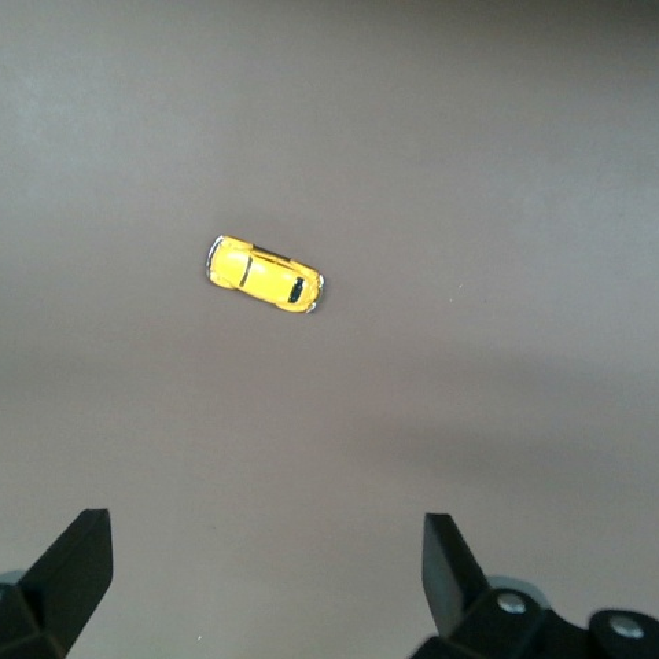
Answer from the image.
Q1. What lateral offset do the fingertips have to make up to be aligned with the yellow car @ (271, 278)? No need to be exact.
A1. Left 0.02 metres

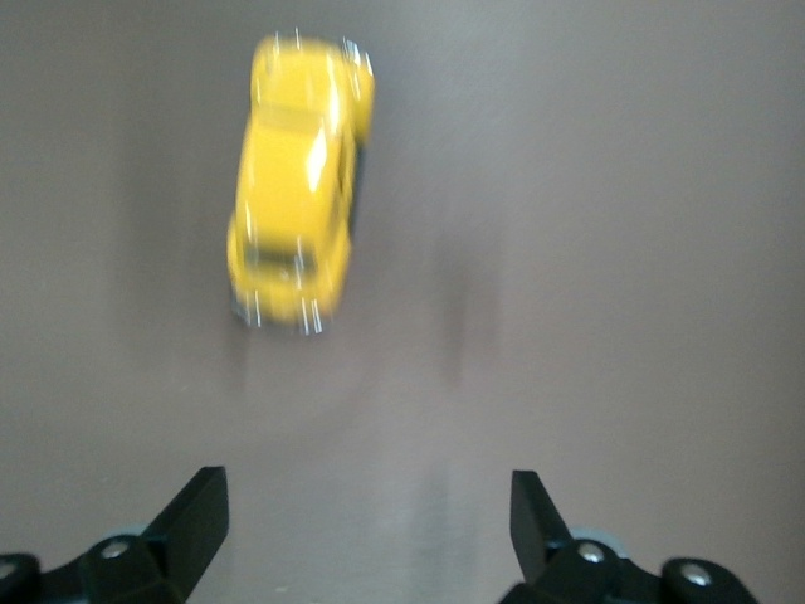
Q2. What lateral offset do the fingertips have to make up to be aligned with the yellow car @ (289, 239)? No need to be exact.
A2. Left 0.03 metres

